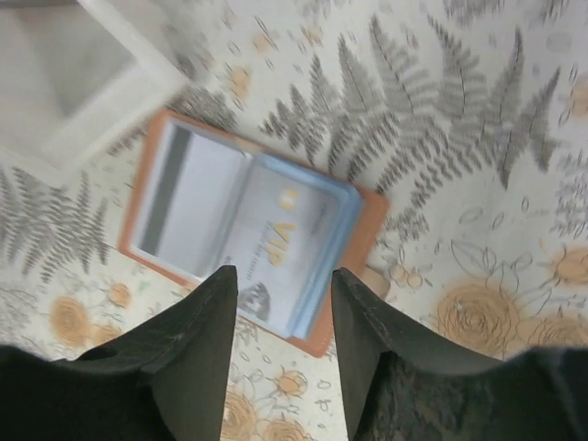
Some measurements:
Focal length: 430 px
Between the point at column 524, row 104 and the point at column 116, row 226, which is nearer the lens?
point at column 524, row 104
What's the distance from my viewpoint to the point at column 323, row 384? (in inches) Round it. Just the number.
10
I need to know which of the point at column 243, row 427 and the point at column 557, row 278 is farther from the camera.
point at column 243, row 427
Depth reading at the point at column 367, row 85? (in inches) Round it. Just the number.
9
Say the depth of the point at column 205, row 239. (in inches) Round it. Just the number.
10
